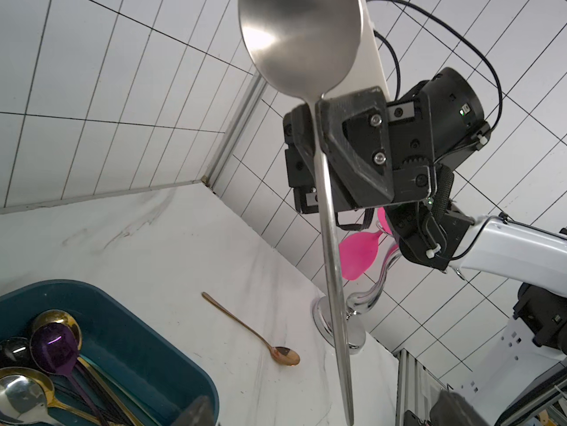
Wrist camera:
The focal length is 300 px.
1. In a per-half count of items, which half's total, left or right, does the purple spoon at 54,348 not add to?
right
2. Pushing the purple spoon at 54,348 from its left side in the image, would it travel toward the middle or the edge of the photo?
the middle
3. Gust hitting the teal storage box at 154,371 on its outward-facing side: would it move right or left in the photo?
right
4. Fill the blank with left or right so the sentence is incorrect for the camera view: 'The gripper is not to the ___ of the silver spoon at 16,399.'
right
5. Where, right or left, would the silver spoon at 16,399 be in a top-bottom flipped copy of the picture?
left
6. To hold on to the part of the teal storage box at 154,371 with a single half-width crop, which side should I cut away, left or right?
right
